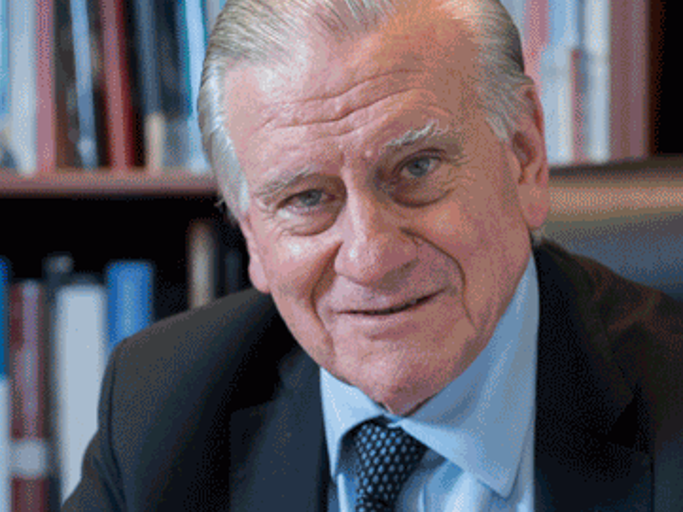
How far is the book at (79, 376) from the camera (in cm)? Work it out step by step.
Edges: (71, 278), (71, 493)
Physical size ≈ 27.8 cm
Size in pixels = 493 − 278 = 215 px
Focal length ≈ 1770 px
Depth = focal length × physical size ÷ size in pixels = 1770 × 27.8 ÷ 215 = 228.9 cm
